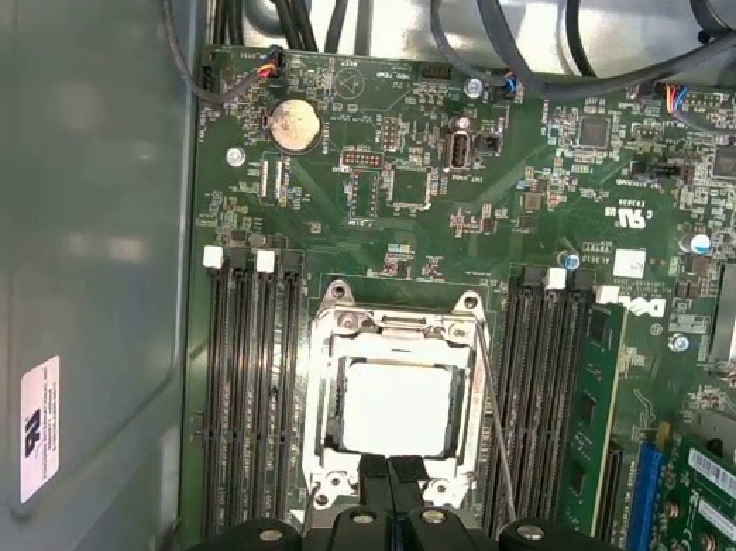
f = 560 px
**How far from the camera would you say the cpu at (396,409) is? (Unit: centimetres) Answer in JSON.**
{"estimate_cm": 23.8}

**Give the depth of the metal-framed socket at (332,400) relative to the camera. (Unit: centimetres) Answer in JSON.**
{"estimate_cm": 24.4}

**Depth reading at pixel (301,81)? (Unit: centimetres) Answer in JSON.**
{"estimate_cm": 22.7}

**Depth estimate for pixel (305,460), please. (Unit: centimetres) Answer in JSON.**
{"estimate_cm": 24.8}

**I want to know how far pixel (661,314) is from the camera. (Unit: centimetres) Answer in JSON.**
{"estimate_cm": 24.5}

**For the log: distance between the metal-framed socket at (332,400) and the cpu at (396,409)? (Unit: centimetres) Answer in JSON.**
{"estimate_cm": 2.9}

